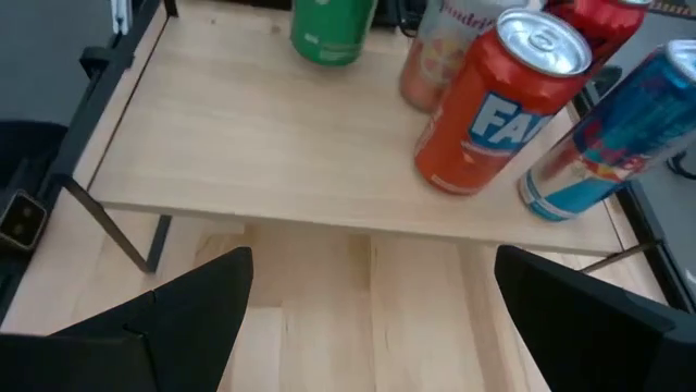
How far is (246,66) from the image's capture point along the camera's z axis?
0.30m

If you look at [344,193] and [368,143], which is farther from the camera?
[368,143]

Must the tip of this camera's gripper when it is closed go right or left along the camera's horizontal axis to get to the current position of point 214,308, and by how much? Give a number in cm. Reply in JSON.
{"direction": "left", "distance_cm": 4.1}

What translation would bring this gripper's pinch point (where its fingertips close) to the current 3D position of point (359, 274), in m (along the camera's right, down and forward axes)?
(0.004, 0.065, 0.275)

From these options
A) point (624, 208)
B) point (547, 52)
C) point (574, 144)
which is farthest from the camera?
point (624, 208)

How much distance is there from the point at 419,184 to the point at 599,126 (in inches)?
4.81

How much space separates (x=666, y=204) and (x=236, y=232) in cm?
212.1

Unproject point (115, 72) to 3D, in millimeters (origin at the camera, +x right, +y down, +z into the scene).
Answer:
(-158, -87, 240)

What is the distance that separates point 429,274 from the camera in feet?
1.31

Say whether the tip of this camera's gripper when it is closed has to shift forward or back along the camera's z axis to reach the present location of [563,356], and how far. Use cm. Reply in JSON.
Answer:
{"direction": "back", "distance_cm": 3.1}

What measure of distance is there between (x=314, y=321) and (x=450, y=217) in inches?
6.95

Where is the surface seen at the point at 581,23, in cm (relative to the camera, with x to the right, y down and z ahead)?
(16.5, -12.2, 24.4)

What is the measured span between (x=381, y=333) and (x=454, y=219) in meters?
0.16

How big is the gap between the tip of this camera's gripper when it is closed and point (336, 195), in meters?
0.15

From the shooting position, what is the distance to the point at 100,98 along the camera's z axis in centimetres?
22.3

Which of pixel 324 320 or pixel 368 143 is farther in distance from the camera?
pixel 324 320

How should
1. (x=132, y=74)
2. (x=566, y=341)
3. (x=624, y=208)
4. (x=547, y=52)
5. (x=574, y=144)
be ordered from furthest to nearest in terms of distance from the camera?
(x=624, y=208) > (x=132, y=74) > (x=574, y=144) > (x=547, y=52) > (x=566, y=341)

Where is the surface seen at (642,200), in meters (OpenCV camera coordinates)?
(0.238, 0.002, 0.279)

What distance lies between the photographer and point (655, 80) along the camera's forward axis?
0.19 meters

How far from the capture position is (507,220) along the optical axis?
10.87 inches

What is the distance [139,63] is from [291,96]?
11.9 cm

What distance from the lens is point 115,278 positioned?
0.34m

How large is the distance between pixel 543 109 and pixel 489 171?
0.205 ft

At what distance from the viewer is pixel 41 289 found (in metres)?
0.32

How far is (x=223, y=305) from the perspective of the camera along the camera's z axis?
86 mm

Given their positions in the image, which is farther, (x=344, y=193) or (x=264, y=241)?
(x=264, y=241)

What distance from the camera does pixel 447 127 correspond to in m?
0.23
